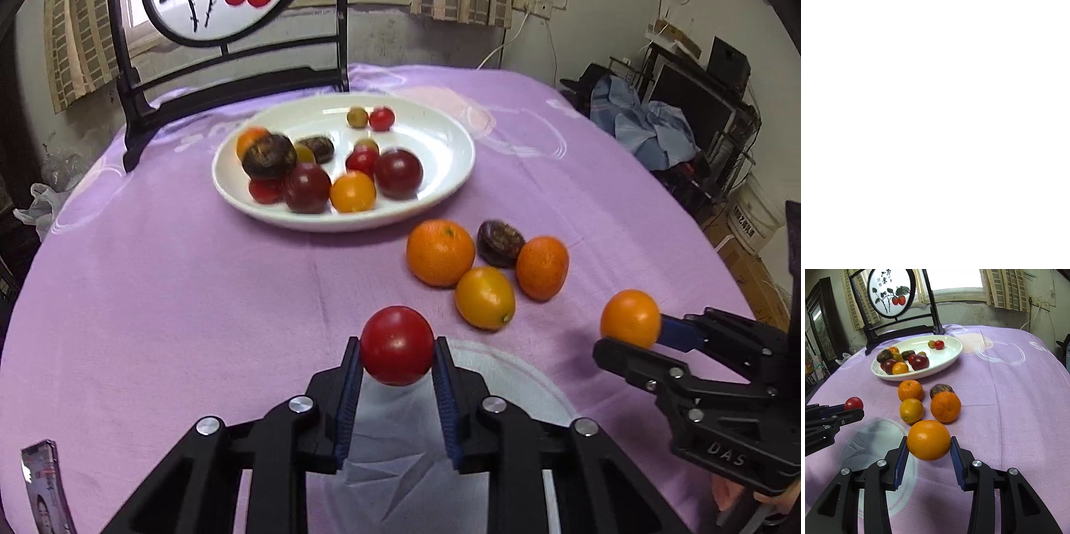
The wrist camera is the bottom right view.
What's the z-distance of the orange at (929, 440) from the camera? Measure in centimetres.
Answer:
9.8
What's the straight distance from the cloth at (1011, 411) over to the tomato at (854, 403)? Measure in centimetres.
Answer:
23.6
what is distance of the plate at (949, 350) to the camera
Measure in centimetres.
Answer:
33.8
